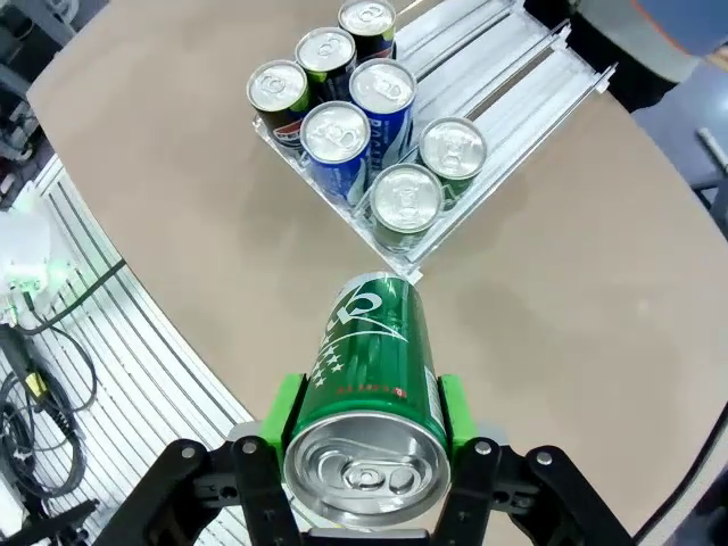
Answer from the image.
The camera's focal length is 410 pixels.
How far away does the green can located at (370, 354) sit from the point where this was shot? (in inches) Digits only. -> 4.9
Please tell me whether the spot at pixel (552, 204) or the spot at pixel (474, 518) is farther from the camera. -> spot at pixel (552, 204)
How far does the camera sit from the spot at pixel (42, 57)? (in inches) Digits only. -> 45.2
